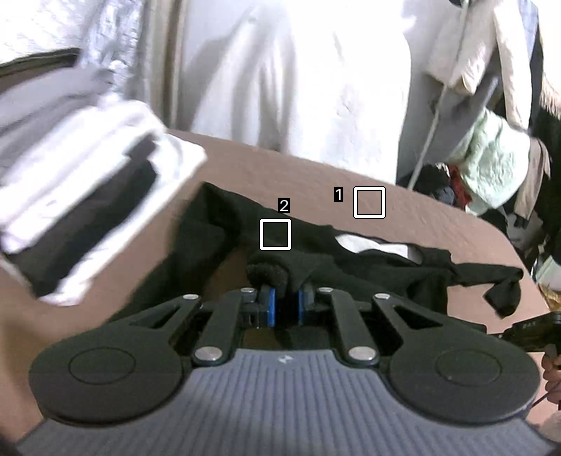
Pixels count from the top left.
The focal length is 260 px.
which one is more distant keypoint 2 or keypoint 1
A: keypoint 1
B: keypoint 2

A

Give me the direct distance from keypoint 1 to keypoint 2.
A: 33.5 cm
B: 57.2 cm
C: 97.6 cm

A

